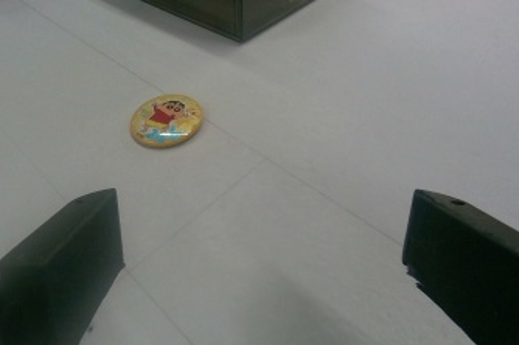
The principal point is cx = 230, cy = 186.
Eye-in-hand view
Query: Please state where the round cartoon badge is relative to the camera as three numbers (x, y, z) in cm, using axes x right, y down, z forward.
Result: (-3.8, -3.9, 20.0)
